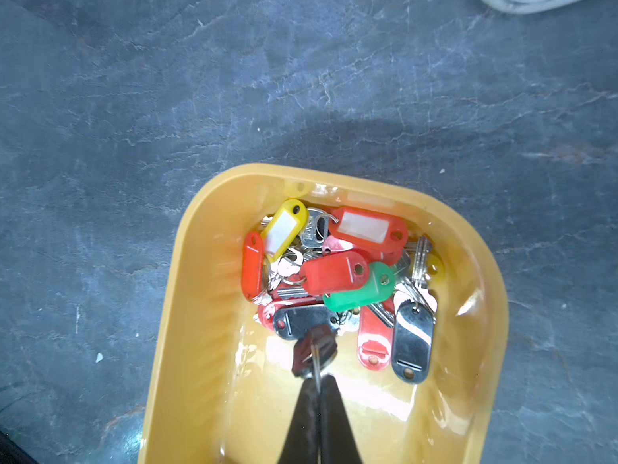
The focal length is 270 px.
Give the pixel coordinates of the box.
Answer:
(200, 323)

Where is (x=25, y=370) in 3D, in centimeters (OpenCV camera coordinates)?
(-31.3, 14.3, 30.8)

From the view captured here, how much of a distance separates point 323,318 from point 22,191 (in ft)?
1.22

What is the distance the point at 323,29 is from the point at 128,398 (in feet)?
1.12

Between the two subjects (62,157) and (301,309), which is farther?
(62,157)

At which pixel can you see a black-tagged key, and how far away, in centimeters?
(315, 349), 11.9 centimeters

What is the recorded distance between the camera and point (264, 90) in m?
0.21

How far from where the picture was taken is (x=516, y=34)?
154mm

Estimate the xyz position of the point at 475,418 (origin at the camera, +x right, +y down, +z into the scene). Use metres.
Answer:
(0.066, 0.068, 0.103)

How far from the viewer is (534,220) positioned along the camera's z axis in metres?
0.15

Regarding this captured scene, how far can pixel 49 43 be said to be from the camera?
300 mm

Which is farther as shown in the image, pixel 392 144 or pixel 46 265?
pixel 46 265

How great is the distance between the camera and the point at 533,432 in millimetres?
151

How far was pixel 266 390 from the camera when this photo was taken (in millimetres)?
206

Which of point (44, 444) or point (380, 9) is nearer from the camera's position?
point (380, 9)

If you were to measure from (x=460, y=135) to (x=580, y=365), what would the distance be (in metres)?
0.14

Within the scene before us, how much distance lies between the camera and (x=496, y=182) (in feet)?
0.52

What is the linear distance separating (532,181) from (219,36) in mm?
252

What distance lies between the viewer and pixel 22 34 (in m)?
0.32
